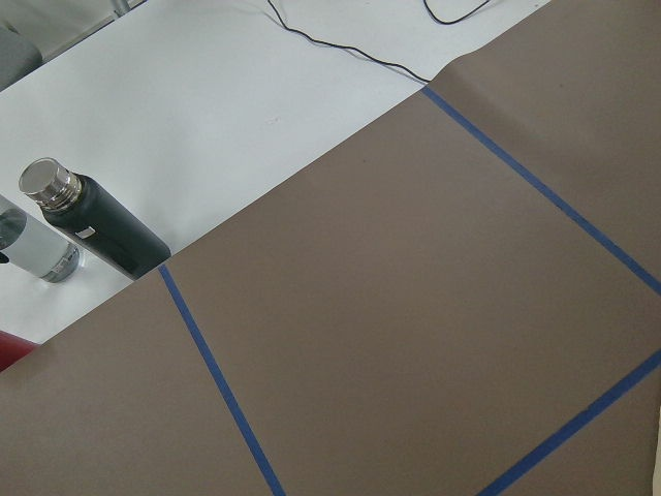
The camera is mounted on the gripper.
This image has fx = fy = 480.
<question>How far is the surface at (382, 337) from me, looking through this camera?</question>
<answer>The camera is 489 mm from the surface at (382, 337).</answer>
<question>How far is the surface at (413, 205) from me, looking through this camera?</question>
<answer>The camera is 549 mm from the surface at (413, 205).</answer>
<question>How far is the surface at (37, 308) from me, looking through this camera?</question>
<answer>The camera is 727 mm from the surface at (37, 308).</answer>
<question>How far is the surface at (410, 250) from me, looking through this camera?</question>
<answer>The camera is 525 mm from the surface at (410, 250).</answer>
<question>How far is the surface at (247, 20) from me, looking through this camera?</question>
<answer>The camera is 921 mm from the surface at (247, 20).</answer>
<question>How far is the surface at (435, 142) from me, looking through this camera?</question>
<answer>The camera is 581 mm from the surface at (435, 142).</answer>
